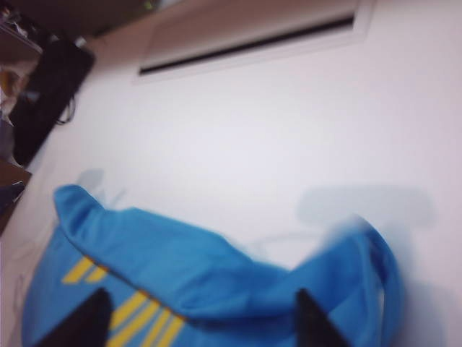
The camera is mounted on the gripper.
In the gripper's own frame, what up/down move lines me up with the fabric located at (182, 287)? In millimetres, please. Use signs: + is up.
-130
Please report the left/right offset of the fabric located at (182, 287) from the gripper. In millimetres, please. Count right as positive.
-35
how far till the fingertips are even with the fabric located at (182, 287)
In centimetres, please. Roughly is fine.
11
